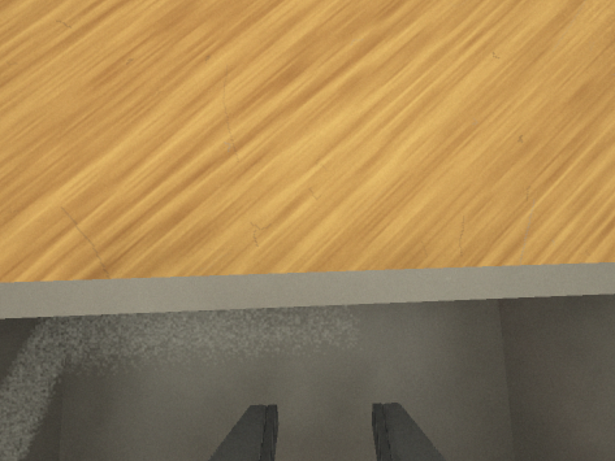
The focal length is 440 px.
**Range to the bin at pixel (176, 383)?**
11.6 cm

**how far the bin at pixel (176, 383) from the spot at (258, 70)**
9.2 cm

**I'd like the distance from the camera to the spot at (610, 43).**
14.2 cm

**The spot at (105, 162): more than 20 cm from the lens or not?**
nope

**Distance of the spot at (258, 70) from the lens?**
13.4 cm

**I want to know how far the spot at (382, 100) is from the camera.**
13.4 cm

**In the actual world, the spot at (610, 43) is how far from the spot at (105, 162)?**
16.4 cm

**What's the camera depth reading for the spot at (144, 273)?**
12.3 cm

